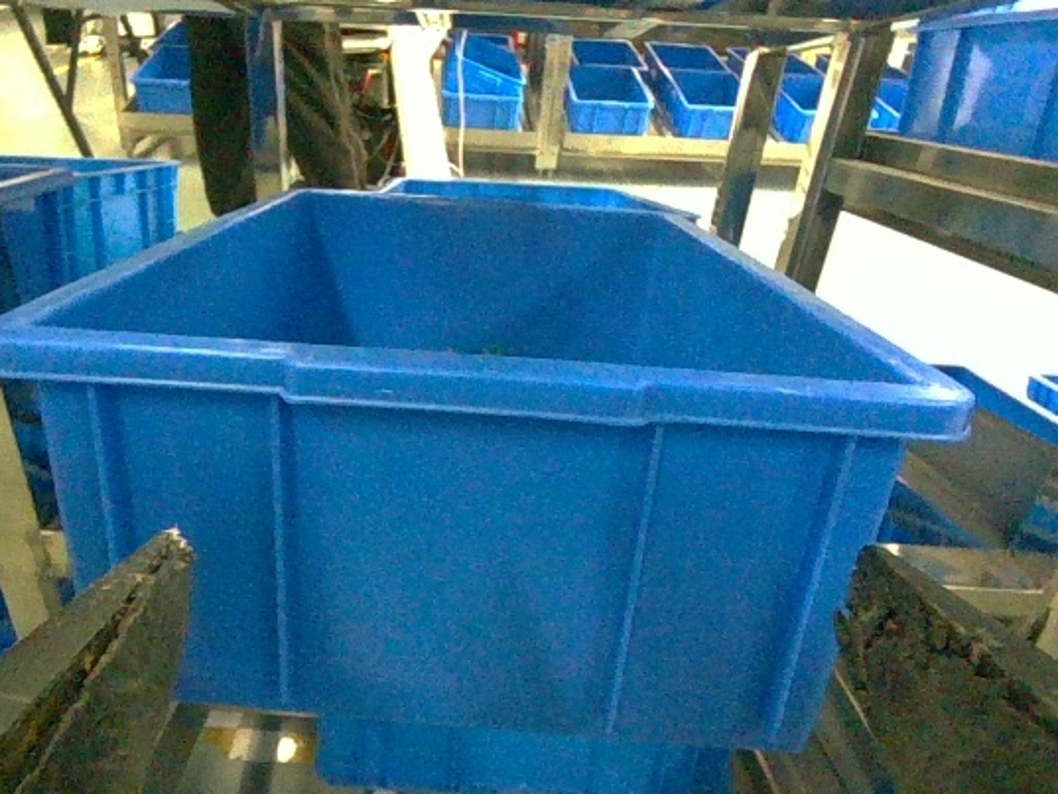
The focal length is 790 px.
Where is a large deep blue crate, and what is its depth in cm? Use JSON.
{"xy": [503, 432], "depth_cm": 28.0}
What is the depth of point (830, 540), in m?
0.291
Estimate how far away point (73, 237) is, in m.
0.800
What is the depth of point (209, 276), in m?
0.483
